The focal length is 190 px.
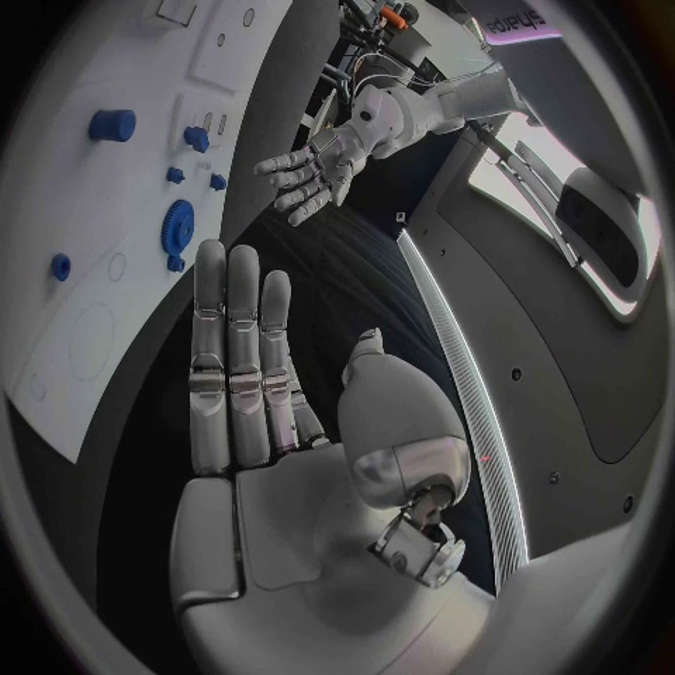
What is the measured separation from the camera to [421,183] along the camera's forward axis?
2.471 metres

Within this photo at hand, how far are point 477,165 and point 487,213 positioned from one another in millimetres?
707

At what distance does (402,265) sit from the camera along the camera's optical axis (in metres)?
2.413

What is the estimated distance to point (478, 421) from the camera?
1.016m

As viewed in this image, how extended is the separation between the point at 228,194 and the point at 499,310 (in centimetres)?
174.1

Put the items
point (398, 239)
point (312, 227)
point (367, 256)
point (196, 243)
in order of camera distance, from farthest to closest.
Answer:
point (398, 239) > point (367, 256) > point (312, 227) > point (196, 243)

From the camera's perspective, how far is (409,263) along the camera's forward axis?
8.385ft

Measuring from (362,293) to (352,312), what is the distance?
0.261m

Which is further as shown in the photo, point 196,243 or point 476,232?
point 476,232

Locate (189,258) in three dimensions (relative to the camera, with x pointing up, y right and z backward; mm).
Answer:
(104, -233, -250)

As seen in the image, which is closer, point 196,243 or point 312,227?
point 196,243

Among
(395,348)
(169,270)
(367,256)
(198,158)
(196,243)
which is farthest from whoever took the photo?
(367,256)

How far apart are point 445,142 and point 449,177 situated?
19.58 inches

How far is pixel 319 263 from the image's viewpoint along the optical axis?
4.017 feet

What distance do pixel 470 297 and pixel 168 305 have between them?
199.3cm

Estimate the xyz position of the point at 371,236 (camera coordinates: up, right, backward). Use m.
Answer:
(1.045, 0.528, -2.319)

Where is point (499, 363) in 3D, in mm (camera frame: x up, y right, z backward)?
(-155, 1226, -1056)

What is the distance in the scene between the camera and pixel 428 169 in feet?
7.483

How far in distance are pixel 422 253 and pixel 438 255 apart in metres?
0.361

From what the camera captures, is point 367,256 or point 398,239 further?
point 398,239

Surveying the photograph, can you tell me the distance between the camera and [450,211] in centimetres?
192.7

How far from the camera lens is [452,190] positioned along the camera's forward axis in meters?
1.935

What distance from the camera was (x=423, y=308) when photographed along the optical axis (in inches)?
75.71
